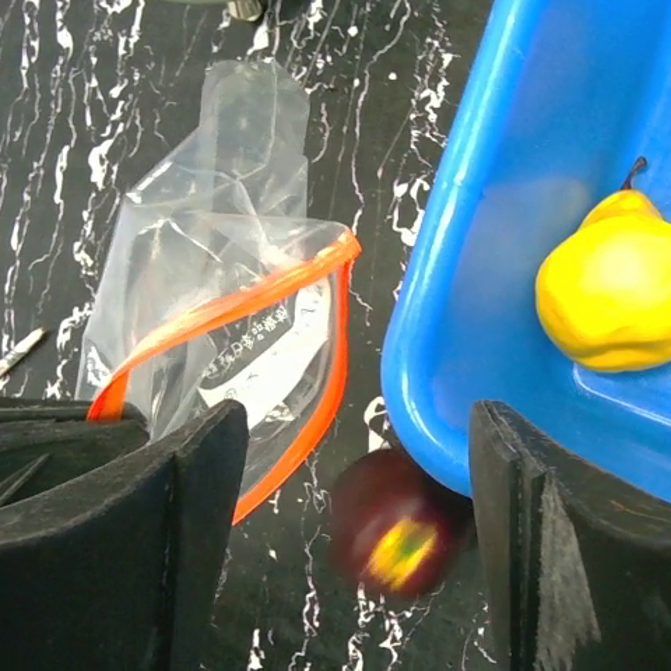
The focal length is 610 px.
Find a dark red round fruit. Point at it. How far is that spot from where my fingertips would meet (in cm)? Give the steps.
Where the fingertips would meet: at (355, 411), depth ≈ 14.9 cm
Dark red round fruit: at (399, 516), depth ≈ 26.4 cm
Ahead = object depth - fingertip depth = 26.4 - 14.9 = 11.5 cm
Right of the fingertips ≈ 1.2 cm
Down from the fingertips ≈ 5.9 cm
Total distance = sqrt(ahead^2 + right^2 + down^2) = sqrt(11.5^2 + 1.2^2 + 5.9^2) = 13.0 cm
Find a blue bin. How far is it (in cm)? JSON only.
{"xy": [575, 105], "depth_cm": 24.9}
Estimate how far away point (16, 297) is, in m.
0.559
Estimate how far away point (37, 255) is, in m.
0.547
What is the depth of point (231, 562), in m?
0.414
